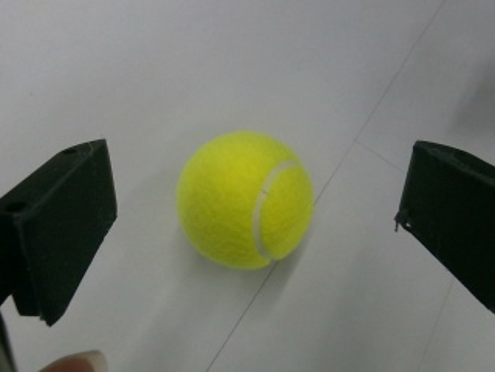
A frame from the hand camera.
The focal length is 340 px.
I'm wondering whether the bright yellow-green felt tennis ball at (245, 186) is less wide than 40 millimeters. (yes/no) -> no
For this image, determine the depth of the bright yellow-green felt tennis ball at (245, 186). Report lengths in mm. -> 136 millimeters
